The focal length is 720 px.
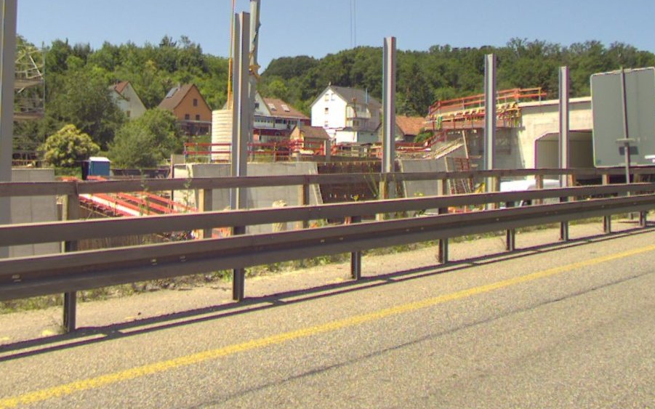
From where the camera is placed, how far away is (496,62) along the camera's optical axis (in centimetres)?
2158

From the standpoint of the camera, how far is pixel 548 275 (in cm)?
942

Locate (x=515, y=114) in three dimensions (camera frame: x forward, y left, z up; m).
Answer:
(63.94, -15.05, 7.34)

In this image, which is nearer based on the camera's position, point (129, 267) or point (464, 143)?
point (129, 267)

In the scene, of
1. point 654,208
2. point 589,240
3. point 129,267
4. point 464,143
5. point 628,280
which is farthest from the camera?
point 464,143

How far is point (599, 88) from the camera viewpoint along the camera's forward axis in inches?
686

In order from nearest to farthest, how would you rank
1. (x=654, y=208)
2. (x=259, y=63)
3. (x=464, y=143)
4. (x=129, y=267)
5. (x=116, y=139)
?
(x=654, y=208), (x=129, y=267), (x=259, y=63), (x=464, y=143), (x=116, y=139)

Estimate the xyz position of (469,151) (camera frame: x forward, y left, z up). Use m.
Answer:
(64.05, -11.43, 4.43)

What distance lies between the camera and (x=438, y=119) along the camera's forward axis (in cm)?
6799

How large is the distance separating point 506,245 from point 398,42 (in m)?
7.16

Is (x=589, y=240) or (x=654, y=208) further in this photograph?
(x=654, y=208)

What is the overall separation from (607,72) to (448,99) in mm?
51940

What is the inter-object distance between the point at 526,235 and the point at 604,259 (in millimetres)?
2852

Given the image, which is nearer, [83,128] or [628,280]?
[628,280]

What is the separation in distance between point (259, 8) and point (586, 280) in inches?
2096

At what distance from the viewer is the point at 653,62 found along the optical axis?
55.2 ft

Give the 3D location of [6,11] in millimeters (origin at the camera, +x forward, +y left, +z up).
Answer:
(9854, 4713, 2739)

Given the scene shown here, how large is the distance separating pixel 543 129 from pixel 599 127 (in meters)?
46.9

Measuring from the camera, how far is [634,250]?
12123mm

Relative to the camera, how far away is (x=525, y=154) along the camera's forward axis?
6381 centimetres

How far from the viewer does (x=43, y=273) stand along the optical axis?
67.3ft

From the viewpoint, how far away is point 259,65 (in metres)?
59.0

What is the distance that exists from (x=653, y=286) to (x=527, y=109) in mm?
56856
